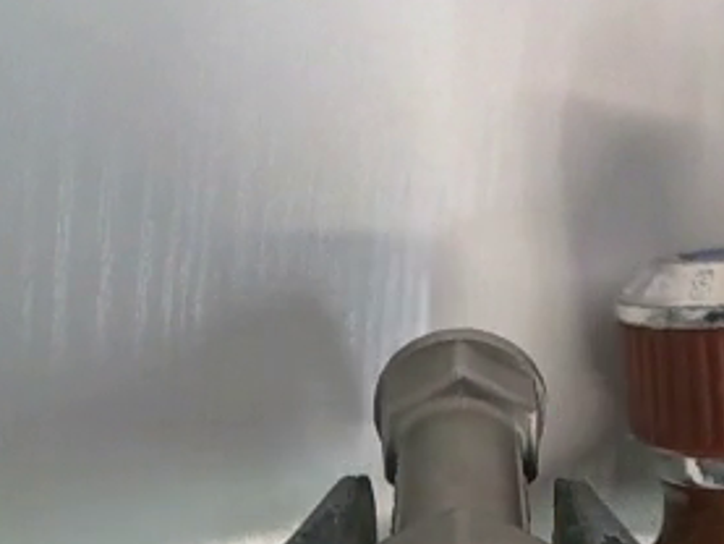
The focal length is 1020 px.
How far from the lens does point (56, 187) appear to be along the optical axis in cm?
13.1

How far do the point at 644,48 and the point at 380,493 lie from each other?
0.09 meters

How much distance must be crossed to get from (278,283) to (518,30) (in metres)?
0.06

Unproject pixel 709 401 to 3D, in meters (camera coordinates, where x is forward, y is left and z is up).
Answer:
(0.158, -0.056, -0.021)

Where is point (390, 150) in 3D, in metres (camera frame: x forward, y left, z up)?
(0.159, -0.005, 0.018)

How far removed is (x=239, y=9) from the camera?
14.3cm

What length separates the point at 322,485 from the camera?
0.16 meters

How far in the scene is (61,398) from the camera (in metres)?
0.13

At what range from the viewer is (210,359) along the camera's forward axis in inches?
5.73

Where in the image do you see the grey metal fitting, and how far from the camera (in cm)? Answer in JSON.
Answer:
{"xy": [466, 427], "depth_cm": 12.9}

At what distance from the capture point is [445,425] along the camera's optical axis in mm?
130

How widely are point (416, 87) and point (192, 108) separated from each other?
3.7 centimetres

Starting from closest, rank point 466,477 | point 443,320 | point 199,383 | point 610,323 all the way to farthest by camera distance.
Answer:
point 466,477, point 199,383, point 443,320, point 610,323

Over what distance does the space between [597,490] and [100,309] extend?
0.11 m

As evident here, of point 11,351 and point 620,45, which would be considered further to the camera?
point 620,45

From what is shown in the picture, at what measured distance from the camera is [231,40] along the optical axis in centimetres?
14.2

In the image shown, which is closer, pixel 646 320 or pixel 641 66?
pixel 646 320

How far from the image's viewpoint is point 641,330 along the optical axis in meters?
0.17
